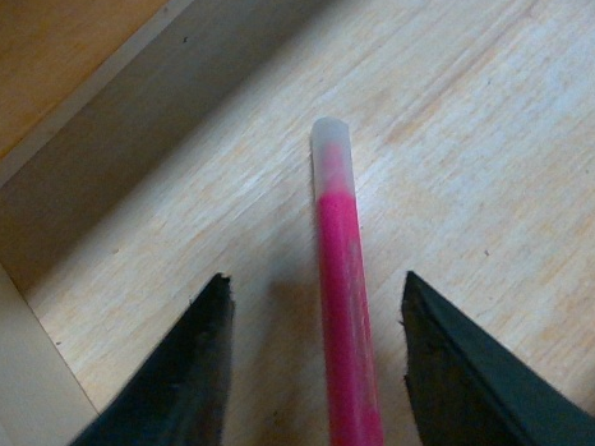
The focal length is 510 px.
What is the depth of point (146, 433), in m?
0.063
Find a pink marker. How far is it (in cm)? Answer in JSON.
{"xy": [346, 366], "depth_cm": 16.0}
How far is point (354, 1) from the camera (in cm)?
23.9
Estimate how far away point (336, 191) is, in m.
0.192
